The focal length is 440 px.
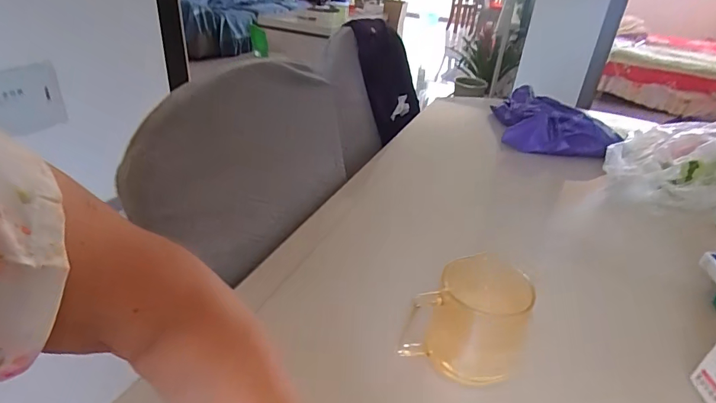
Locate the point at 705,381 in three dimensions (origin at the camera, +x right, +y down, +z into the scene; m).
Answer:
(0.316, 0.164, 0.387)

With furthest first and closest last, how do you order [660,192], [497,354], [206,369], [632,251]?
[632,251], [660,192], [497,354], [206,369]

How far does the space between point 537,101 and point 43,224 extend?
1.003 metres

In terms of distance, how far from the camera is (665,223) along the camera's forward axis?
2.267 ft

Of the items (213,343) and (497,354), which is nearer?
(213,343)

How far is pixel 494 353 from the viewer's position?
0.371 m

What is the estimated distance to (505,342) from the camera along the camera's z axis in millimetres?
365

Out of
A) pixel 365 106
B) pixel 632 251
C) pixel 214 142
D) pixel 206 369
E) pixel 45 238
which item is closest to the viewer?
pixel 45 238

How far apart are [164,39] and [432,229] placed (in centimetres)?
175.1

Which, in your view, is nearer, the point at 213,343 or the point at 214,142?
the point at 213,343

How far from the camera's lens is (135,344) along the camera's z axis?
0.248 meters

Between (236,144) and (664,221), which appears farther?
(664,221)

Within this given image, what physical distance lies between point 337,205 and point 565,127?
22.55 inches

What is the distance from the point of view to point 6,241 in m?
0.188

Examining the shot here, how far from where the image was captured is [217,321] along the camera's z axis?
0.269 meters

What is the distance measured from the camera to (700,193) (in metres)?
0.652

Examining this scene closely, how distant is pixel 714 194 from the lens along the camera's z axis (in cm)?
64.7

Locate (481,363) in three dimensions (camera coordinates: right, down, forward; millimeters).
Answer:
(108, 142, 379)

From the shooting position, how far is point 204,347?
258 mm

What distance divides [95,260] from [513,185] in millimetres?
905

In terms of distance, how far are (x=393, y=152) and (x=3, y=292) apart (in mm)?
764

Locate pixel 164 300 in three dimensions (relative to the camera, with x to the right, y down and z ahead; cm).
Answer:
(-11.0, 5.7, 25.3)

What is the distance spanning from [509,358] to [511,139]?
0.615 meters
